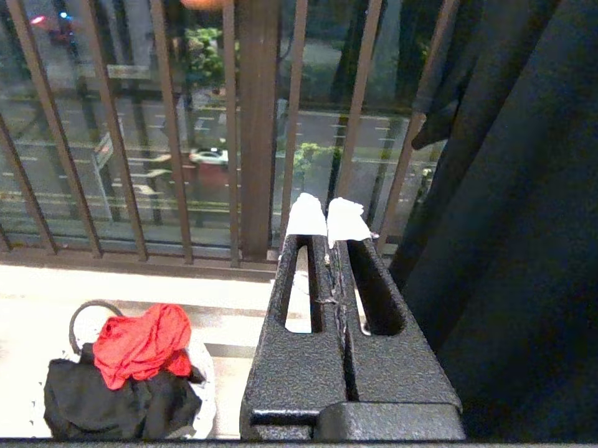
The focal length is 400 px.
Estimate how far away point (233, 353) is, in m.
1.22
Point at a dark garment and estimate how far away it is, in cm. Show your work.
Position in the image: (119, 398)
Edge pixels: (44, 394), (195, 394)
Span in pixels = 195 - 44 = 151 px
Real span ~ 31.2 cm
Distance = focal length * real span / span in pixels = 400 * 31.2 / 151 = 82.6 cm
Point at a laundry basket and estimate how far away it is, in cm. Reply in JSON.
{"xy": [204, 398], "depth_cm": 87.0}
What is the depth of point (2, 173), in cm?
103.0
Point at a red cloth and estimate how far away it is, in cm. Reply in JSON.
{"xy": [142, 340], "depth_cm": 87.6}
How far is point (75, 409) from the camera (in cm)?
81.2
